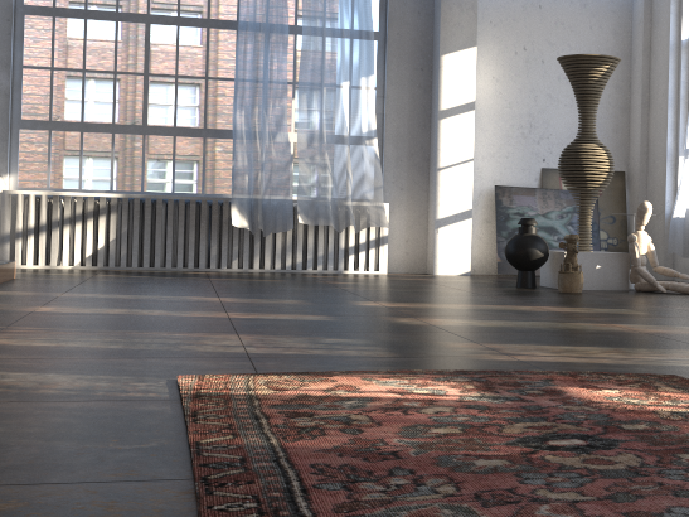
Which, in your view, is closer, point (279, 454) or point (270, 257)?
point (279, 454)

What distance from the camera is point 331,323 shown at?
6.34m

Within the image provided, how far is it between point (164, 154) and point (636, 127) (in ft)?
19.3

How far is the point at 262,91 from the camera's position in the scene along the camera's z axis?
1350cm

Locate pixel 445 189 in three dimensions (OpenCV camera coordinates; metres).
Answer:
(1.23, -0.84, 13.56)

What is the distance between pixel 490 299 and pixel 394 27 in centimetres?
592

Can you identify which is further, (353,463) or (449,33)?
(449,33)

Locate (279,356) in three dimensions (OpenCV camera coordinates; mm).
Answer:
(-263, 401, 4695)

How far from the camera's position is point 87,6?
13.3 m

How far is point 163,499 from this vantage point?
7.34 feet

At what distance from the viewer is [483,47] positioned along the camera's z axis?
1396 centimetres

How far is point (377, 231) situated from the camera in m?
13.5

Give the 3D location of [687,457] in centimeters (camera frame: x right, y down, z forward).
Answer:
(81, 47, 258)

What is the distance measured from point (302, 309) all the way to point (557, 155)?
7.58 m

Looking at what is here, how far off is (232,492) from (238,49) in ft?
37.9

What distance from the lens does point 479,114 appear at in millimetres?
13975

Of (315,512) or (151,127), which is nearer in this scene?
(315,512)

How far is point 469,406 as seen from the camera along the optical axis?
10.7 ft

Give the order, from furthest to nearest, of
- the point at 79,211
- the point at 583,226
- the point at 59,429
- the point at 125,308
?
the point at 79,211
the point at 583,226
the point at 125,308
the point at 59,429

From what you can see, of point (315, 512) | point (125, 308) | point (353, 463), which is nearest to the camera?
point (315, 512)

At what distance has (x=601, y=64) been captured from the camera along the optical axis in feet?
35.4

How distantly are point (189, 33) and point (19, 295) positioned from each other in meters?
5.96

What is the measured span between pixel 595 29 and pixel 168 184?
573 cm
